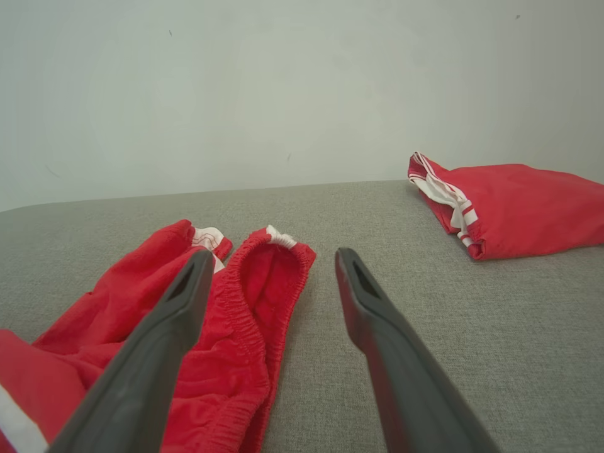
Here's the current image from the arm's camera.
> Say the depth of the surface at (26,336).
about 23.0 cm
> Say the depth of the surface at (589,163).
about 56.4 cm
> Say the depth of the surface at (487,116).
about 55.1 cm
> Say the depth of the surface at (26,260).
about 32.3 cm
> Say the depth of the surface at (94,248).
about 33.4 cm
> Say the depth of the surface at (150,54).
about 55.6 cm
